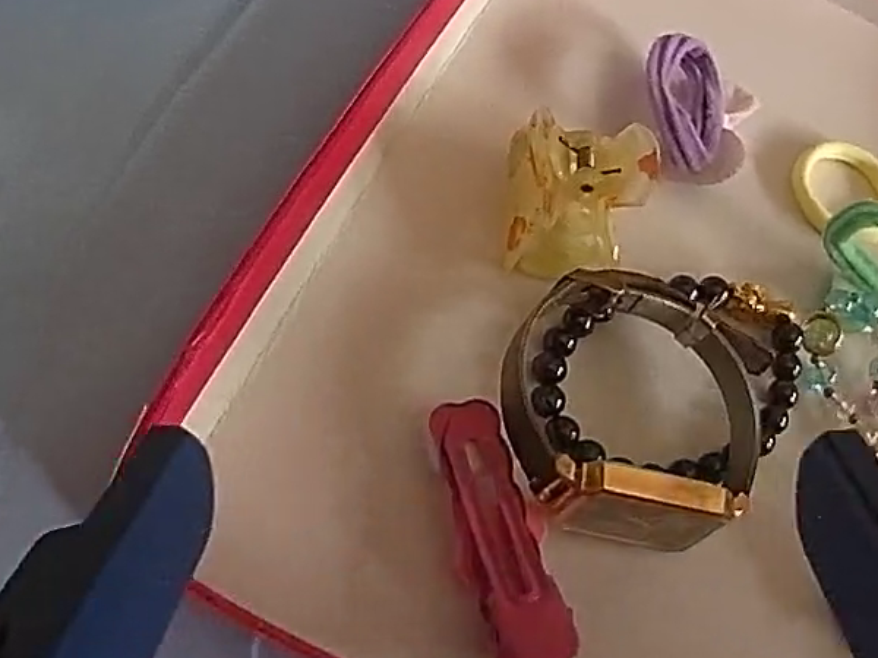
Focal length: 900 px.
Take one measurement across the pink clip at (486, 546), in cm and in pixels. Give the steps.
Physical size ≈ 1.7 cm
Endpoints: (453, 558), (536, 528)
Size in the image = √((536 - 453)² + (558 - 528)²) = 88 px
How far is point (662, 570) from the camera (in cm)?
17.6
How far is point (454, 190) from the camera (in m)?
0.222
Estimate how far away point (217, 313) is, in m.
0.156
